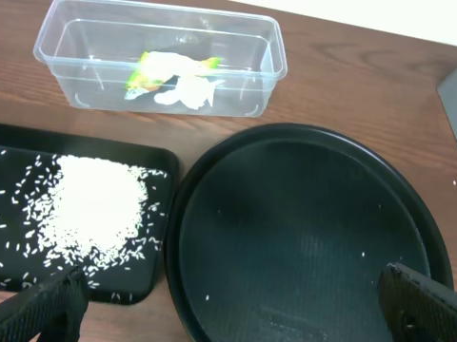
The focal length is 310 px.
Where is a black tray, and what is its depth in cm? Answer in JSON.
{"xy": [299, 213], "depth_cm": 42.0}
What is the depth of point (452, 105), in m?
0.561
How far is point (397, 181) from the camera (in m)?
0.454
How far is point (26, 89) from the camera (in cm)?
45.7
